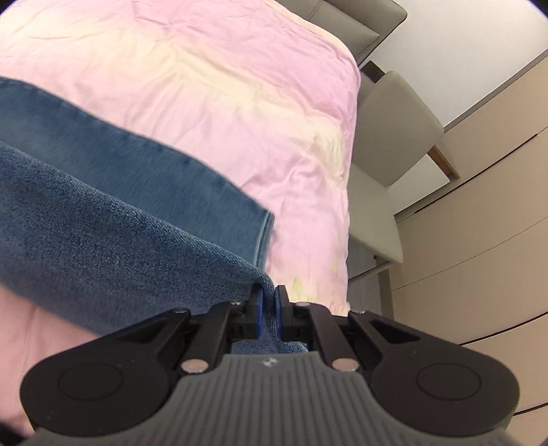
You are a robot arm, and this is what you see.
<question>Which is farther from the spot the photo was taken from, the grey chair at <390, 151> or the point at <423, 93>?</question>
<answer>The point at <423, 93>.</answer>
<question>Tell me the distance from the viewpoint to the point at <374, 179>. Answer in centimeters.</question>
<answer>Approx. 103.6 cm.</answer>
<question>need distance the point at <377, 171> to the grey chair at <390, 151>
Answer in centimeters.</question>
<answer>Approx. 12.3 cm.</answer>
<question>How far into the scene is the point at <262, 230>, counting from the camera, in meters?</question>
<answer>Approx. 0.369 m.</answer>
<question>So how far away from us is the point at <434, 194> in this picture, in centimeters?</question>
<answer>Approx. 120.7 cm.</answer>
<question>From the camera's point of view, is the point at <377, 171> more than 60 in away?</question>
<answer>No.</answer>
